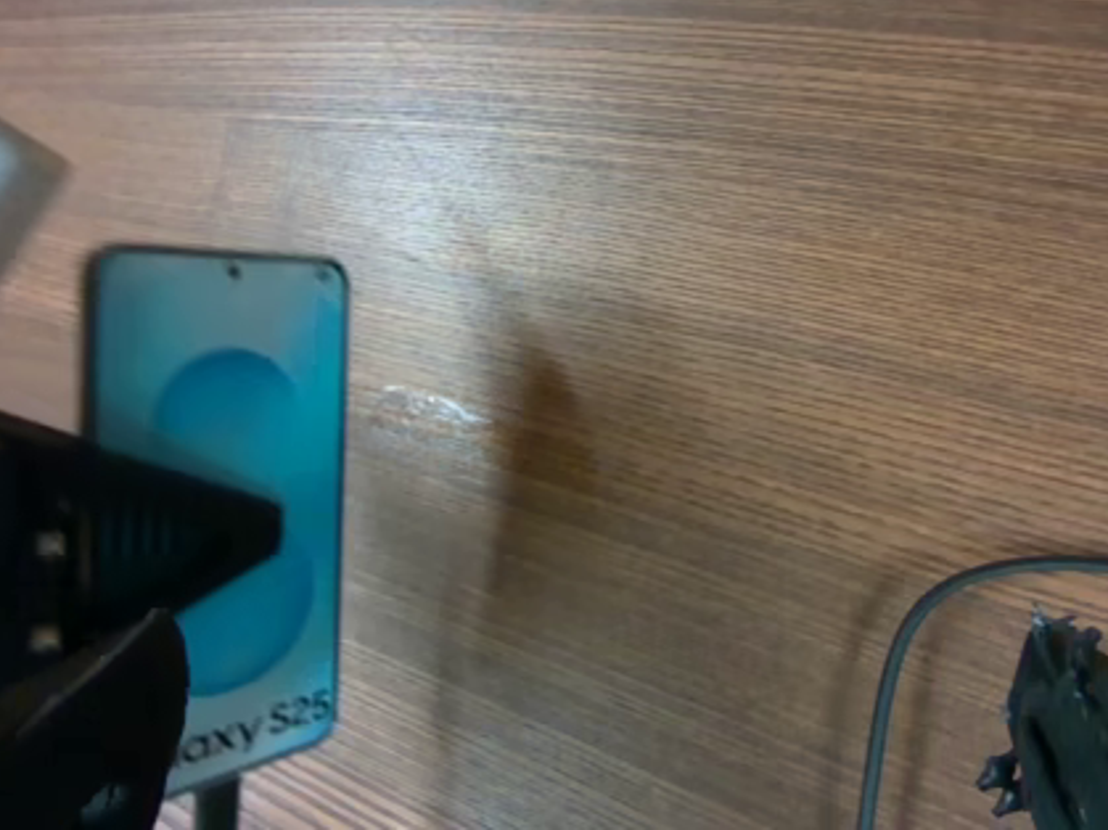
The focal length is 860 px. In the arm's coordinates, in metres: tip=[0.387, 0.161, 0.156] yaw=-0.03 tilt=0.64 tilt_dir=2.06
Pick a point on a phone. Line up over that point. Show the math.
Phone: pixel (218, 326)
Going straight down, the gripper lands at: (798, 536)
Error right in the image: about -0.131 m
Error up in the image: about 0.054 m
Image right, in the arm's axes = (cos(yaw), sin(yaw)) = (cos(-0.03), sin(-0.03)) = (1.000, -0.030)
Image up, in the arm's axes = (-sin(yaw), cos(yaw)) = (0.030, 1.000)
Move = error right * image right + error up * image up = -0.131 * (1.000, -0.030) + 0.054 * (0.030, 1.000) = (-0.129, 0.058) m
Target = tip + move = (0.387, 0.161) + (-0.129, 0.058) = (0.258, 0.219) m
Length of the move = sqrt((-0.129)^2 + 0.058^2) = 0.141 m
Lined up already (within 0.02 m)? 0.141 >= 0.02, so no
